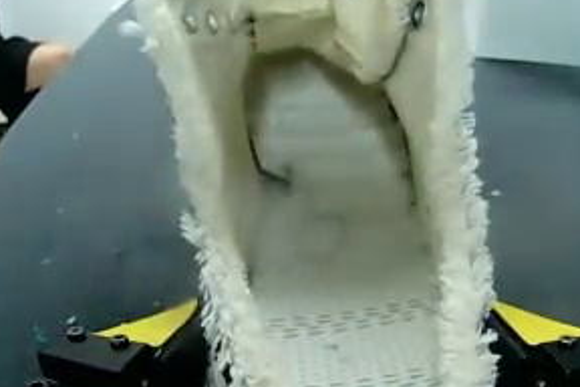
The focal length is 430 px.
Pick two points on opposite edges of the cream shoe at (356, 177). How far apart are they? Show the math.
Physical size ~ 7.2 cm
Edges: (188, 207), (475, 157)
Apparent size = sqrt((475 - 188)**2 + (207 - 157)**2) = 291 px
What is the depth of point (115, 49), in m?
0.34
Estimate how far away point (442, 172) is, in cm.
10.9
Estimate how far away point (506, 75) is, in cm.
34.4
